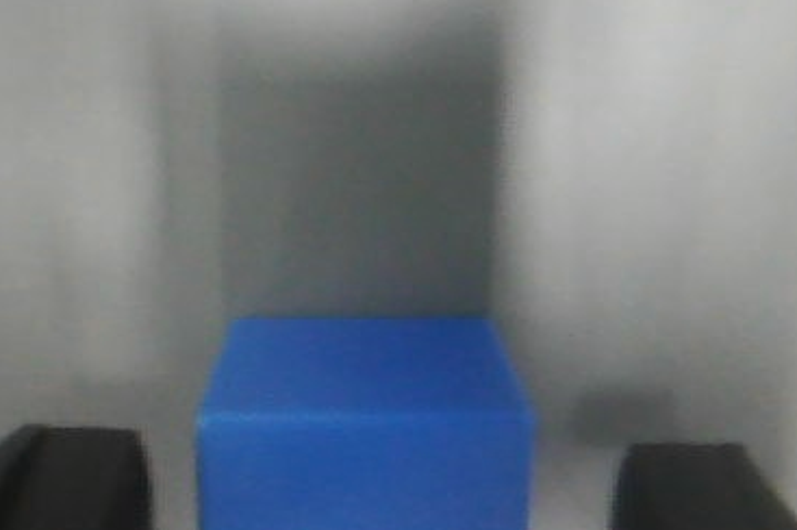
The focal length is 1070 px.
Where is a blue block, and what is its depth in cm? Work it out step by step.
Location: (365, 444)
Opposite edges: (201, 516), (527, 512)
Apparent size = √((527 - 201)² + (516 - 512)²) = 326 px
Real size ≈ 3.3 cm
Distance = focal length × real size / apparent size = 1070 × 3.3 / 326 = 10.8 cm
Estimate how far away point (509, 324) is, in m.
0.145
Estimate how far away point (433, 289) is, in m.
0.142
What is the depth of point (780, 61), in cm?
13.8
